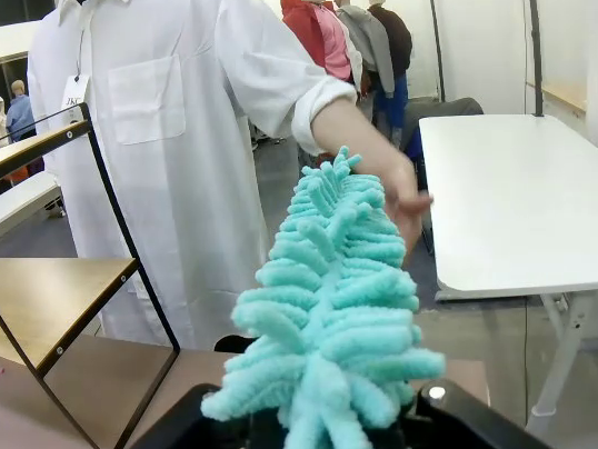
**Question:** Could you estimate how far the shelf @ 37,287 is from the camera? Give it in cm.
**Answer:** 45.4 cm

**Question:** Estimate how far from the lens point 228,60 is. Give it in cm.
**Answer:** 57.5 cm

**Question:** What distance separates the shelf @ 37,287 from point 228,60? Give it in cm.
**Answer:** 43.0 cm

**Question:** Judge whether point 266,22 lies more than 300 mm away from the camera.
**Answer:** Yes

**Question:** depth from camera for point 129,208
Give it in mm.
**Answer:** 653 mm

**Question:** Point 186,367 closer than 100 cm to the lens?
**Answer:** Yes

